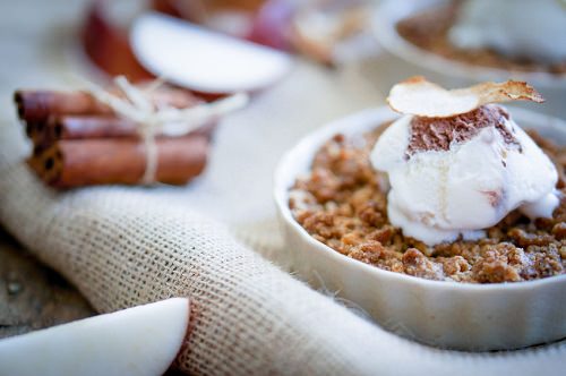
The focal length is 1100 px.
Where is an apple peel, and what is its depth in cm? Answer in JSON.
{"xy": [454, 99], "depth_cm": 37.9}
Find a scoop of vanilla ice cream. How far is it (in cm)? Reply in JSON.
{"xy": [463, 179], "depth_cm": 36.5}
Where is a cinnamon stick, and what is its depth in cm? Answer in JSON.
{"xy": [86, 103], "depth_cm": 44.2}
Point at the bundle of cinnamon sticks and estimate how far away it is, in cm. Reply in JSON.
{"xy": [104, 139], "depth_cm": 43.8}
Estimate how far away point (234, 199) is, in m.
0.451
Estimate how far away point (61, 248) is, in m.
0.406
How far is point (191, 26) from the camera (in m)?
0.574
